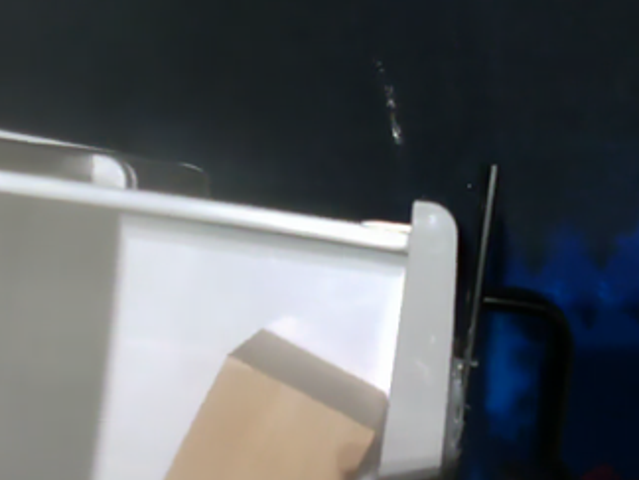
**Question:** Please tell me whether point [288, 263] or point [304, 133] is farther from the camera. Answer in a sentence.
**Answer:** My answer is point [304, 133].

**Question:** Is point [539, 435] nearer to the camera than point [239, 259], or the other way round? Answer in a sentence.
**Answer:** Point [239, 259] is closer.

**Question:** I need the depth offset of point [494, 30] relative to point [133, 253], please. Answer in a sentence.
**Answer:** Point [494, 30] is farther by 82 mm.

**Question:** Find the depth of point [545, 435]. Answer in a sentence.
**Answer:** It's 392 mm away.

**Question:** Compute the norm of the vector from point [304, 133] to point [288, 263]. Tell me briefly.
**Answer:** About 117 mm.

**Question:** How far does point [239, 259] sit from point [545, 435]? Tell me briefly.
**Answer:** About 176 mm.

